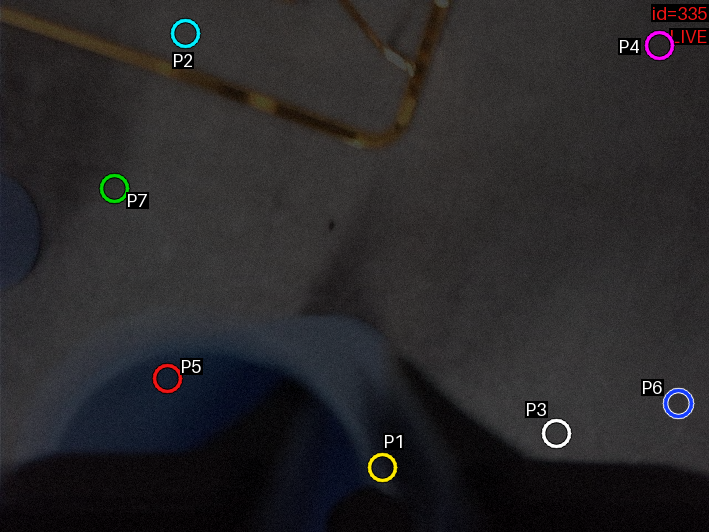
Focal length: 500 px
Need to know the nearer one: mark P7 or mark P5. mark P5
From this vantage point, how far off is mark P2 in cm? 20.8
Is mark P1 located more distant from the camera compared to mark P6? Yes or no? no
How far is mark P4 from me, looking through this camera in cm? 17.6
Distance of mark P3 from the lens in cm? 19.5
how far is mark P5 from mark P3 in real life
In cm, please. 14.5
